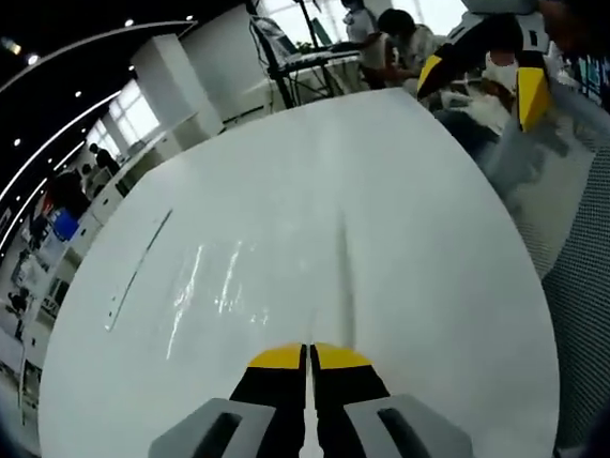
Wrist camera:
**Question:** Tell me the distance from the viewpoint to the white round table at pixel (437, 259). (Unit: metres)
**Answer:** 0.182 metres

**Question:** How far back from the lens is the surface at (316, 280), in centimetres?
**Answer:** 21.2 centimetres

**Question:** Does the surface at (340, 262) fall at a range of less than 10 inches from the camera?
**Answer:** Yes

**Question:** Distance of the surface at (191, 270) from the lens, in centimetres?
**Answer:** 28.6 centimetres

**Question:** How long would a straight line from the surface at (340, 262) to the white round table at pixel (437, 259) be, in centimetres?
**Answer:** 9.4 centimetres

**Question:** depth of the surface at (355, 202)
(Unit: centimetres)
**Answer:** 27.0 centimetres

